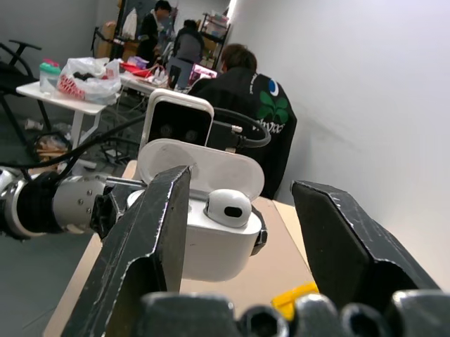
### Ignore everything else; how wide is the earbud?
2.4 cm

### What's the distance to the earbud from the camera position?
13.9 cm

